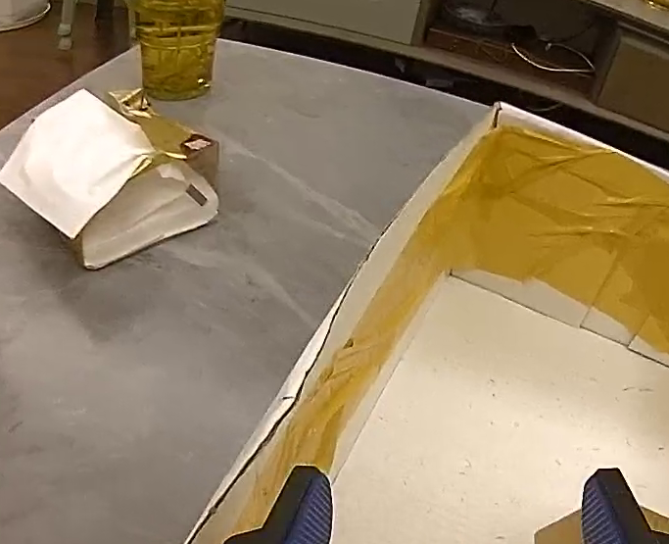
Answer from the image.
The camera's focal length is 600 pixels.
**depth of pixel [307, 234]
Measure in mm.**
394

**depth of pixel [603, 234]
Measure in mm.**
310

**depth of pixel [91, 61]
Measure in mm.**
1697

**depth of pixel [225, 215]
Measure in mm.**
402

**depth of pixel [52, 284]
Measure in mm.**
337

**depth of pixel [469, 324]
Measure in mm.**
340

